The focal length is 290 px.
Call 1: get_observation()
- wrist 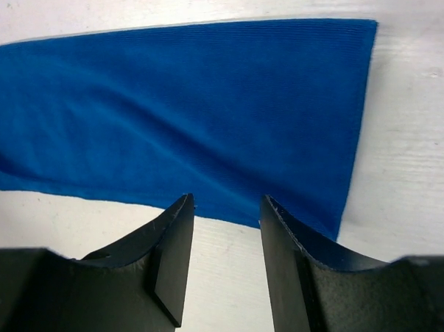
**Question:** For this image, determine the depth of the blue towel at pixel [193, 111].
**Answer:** 8.4 inches

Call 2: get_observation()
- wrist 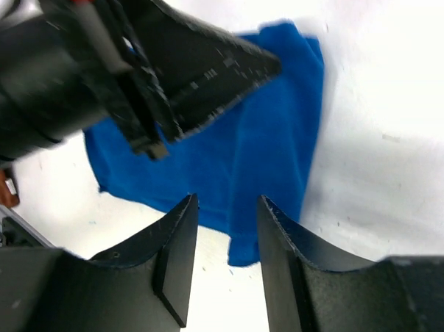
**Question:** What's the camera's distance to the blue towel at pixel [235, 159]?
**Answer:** 8.1 inches

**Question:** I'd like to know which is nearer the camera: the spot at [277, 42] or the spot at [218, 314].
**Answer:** the spot at [277, 42]

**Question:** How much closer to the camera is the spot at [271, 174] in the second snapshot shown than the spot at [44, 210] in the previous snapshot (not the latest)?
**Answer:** 5.9 inches

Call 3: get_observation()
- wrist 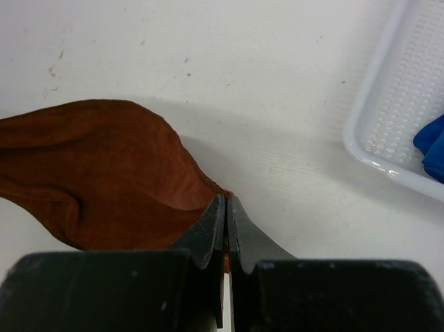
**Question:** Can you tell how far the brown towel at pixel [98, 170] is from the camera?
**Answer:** 18.3 inches

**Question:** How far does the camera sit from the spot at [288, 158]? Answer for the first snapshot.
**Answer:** 7.7 inches

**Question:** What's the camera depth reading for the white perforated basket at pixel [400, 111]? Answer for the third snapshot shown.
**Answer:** 16.2 inches

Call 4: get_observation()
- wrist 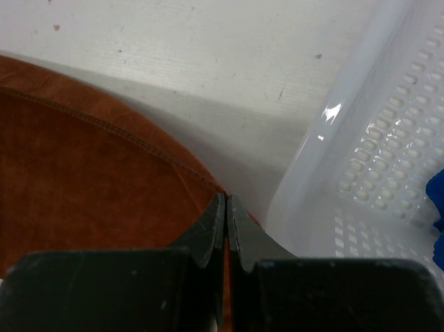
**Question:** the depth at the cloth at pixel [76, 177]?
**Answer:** 11.5 inches

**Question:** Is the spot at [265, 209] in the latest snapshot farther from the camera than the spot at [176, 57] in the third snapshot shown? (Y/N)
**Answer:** N

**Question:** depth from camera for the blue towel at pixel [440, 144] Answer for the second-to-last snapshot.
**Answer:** 13.7 inches

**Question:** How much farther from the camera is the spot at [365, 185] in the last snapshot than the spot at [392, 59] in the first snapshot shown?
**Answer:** 2.9 inches

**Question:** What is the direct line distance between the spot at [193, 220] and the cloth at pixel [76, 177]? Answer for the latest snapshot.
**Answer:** 5.0 inches

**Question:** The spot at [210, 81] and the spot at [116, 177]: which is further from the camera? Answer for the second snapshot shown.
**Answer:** the spot at [116, 177]

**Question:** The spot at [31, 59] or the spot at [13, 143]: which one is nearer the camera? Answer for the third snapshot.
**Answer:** the spot at [13, 143]

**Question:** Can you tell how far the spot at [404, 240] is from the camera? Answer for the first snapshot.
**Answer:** 7.3 inches

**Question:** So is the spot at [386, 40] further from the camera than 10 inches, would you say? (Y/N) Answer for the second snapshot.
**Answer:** N

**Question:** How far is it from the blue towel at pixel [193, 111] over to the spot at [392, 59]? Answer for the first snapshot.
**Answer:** 5.1 inches

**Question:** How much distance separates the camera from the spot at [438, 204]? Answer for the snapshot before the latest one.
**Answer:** 15.4 inches

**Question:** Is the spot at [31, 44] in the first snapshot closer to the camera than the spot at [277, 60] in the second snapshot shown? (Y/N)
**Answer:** N

